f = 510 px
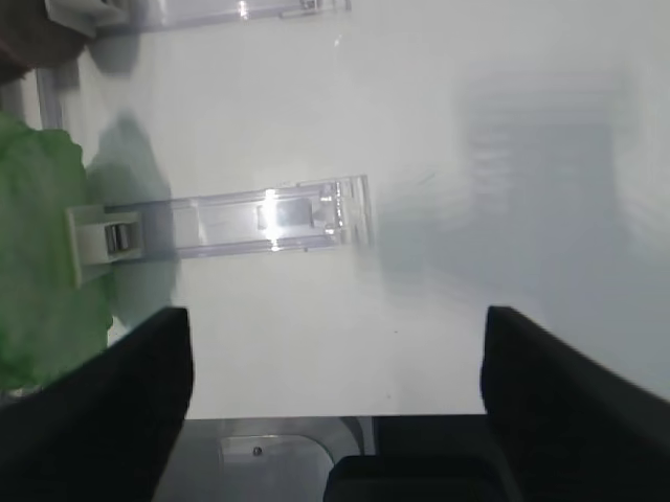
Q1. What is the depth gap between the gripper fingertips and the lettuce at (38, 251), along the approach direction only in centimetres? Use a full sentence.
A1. For the fingertips to be even with the lettuce at (38, 251), the arm must advance 9.8cm.

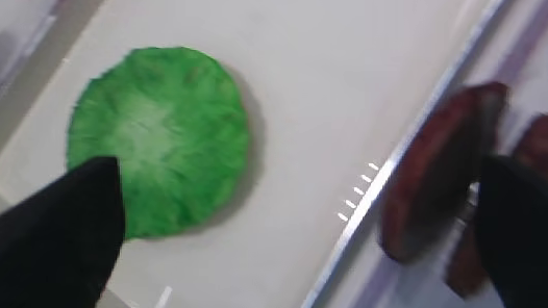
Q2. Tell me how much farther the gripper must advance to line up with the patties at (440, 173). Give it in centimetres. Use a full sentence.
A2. In the gripper's forward direction, the gap from the tips to the patties at (440, 173) measures 7.6cm.

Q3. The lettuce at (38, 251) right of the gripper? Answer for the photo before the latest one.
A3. No.

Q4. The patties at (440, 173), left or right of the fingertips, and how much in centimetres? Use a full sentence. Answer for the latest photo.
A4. The side-to-side move that centers the gripper on the patties at (440, 173) is 5.8cm right.

